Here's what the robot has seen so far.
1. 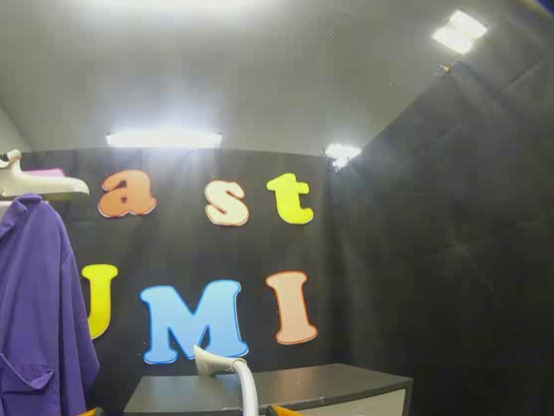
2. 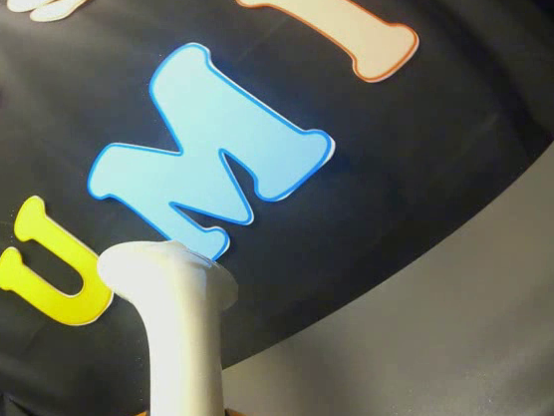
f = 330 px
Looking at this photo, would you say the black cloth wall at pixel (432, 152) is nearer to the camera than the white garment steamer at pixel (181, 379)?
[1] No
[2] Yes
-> 1
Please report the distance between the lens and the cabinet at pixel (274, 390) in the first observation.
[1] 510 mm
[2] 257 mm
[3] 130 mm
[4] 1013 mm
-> 1
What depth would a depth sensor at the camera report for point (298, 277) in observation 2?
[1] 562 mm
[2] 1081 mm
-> 1
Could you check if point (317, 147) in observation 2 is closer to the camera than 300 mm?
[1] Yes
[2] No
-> 2
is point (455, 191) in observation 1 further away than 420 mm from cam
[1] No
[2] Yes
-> 2
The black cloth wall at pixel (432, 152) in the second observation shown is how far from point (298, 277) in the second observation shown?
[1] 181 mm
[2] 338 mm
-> 2
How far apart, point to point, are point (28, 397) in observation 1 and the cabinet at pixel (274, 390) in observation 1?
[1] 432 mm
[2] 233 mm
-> 1
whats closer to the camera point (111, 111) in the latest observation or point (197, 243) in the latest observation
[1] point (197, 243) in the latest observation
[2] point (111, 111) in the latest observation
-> 2
